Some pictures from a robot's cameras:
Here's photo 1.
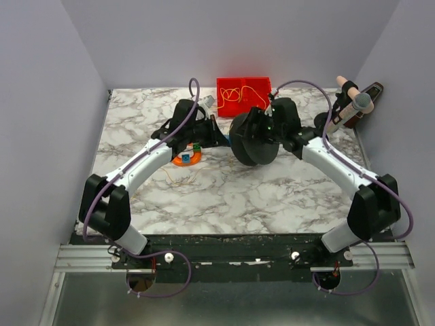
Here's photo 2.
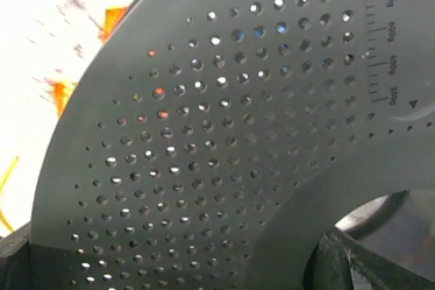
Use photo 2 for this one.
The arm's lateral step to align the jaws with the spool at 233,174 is 0.013 metres right.
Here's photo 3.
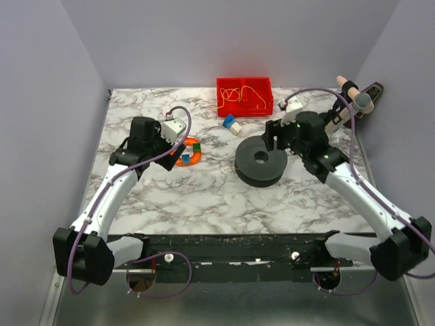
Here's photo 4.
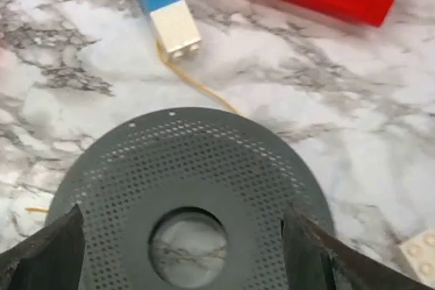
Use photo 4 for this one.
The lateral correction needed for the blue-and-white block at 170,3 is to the left.
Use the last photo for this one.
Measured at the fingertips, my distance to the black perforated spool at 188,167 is 0.173 metres.
